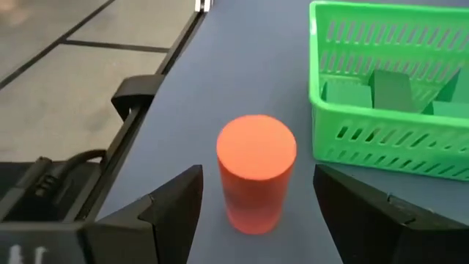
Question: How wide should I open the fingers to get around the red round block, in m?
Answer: 0.024

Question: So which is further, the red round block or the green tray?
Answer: green tray

